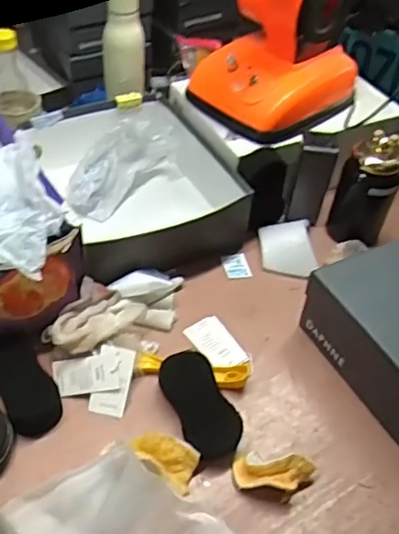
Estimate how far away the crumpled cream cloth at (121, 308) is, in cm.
72.2
